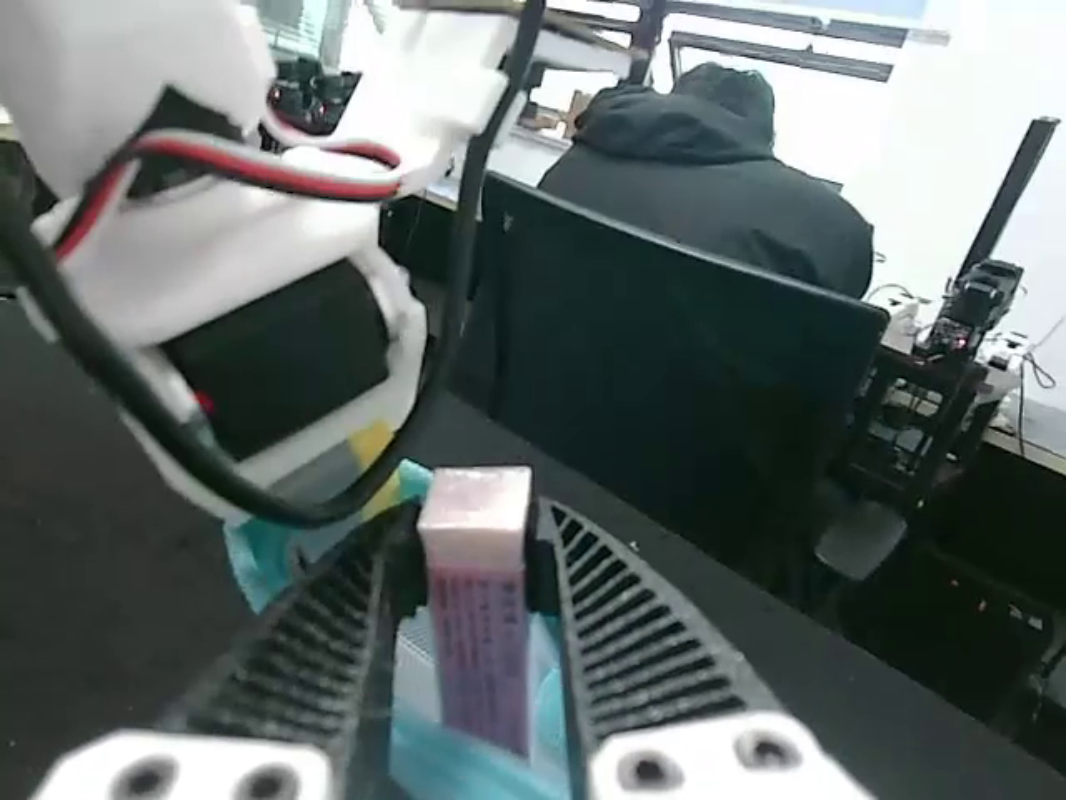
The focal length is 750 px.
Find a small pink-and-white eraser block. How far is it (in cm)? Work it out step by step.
Position in the image: (477, 627)
Endpoints: (429, 610), (527, 611)
Size in pixels = √((527 − 429)² + (611 − 610)²) = 98 px
Physical size ≈ 1.6 cm
Depth = focal length × physical size / size in pixels = 750 × 1.6 / 98 = 12.2 cm
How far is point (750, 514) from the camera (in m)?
0.742
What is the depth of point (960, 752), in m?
0.356
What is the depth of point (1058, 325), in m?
1.654
